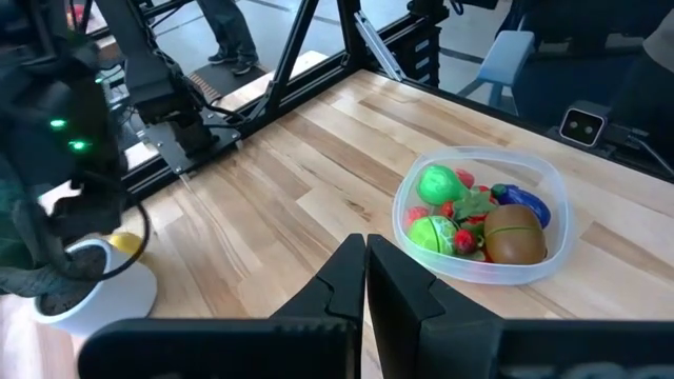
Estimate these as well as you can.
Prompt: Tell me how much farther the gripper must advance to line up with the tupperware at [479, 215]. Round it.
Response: 23 cm.

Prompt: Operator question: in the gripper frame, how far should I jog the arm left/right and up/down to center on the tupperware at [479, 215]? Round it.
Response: 14 cm to the right / 9 cm down.

